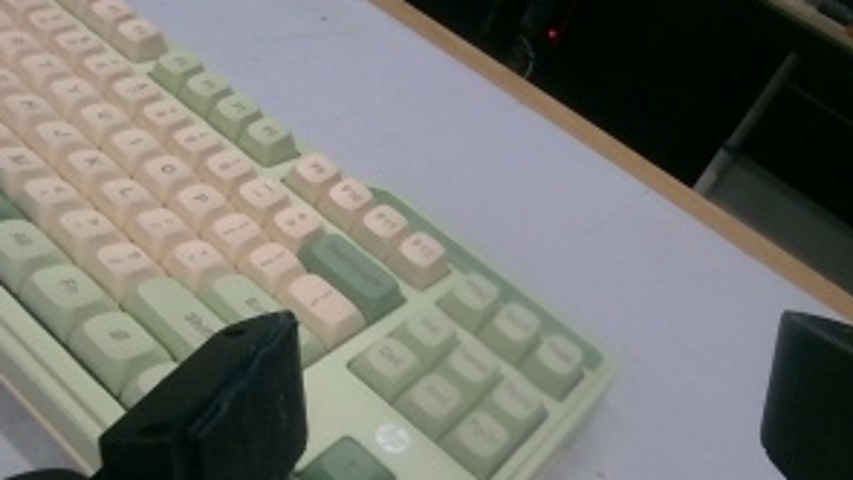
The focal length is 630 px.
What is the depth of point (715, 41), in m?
1.58
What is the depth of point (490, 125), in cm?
43.0
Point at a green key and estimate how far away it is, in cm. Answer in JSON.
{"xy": [331, 258], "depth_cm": 22.1}
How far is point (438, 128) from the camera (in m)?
0.40
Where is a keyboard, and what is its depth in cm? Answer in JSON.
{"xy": [114, 212], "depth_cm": 20.9}
